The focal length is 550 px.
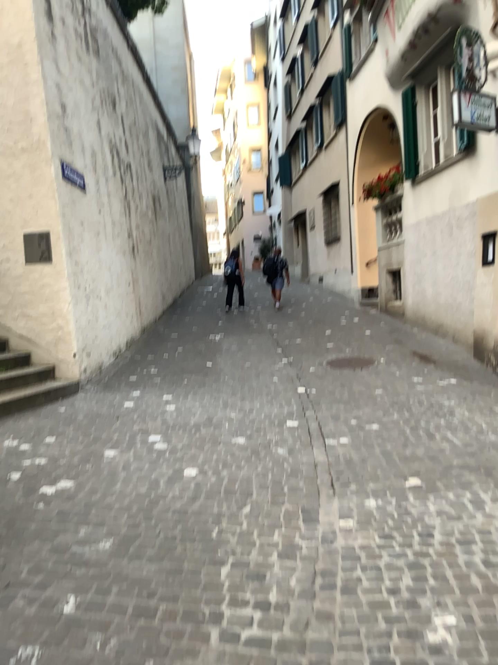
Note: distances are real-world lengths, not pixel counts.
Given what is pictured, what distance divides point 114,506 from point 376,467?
1.68 metres

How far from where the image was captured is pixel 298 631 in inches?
79.6

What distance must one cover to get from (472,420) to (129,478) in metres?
2.71

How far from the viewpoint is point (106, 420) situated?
475 centimetres

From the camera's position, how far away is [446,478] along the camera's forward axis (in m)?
3.34

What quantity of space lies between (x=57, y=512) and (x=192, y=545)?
864mm

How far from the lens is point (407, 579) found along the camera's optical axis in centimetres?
231

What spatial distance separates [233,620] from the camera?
2.09 m

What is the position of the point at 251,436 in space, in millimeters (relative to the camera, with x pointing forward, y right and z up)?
(4379, 30, -882)

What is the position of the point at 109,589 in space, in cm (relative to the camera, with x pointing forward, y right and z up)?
(230, -58, -110)

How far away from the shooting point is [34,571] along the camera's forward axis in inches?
96.2

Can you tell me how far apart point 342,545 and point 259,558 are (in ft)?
1.33

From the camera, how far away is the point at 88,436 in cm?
431

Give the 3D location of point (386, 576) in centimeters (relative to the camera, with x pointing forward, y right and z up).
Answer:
(234, 59, -106)

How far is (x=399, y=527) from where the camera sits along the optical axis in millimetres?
2762

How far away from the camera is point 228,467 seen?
12.1 ft
